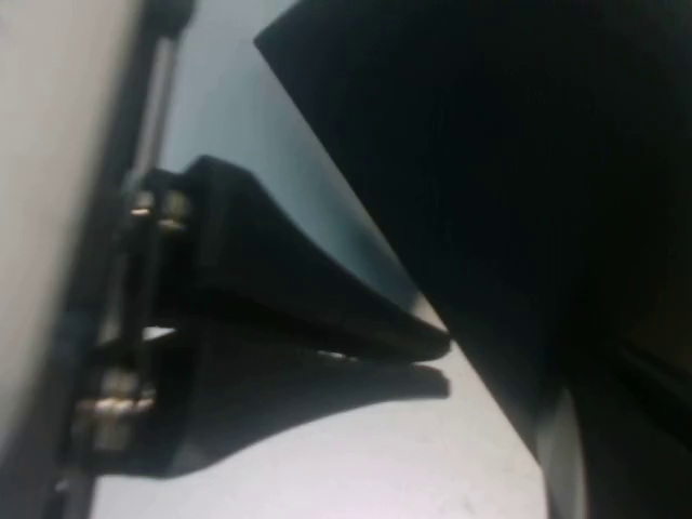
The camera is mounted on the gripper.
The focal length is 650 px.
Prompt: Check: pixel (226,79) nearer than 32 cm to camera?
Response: Yes

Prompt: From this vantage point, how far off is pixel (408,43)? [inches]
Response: 6.6

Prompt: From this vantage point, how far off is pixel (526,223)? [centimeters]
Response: 16.5

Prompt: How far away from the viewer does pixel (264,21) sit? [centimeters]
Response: 17.7

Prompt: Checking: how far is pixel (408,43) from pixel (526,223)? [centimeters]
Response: 5.4

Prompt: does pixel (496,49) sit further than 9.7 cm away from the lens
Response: Yes

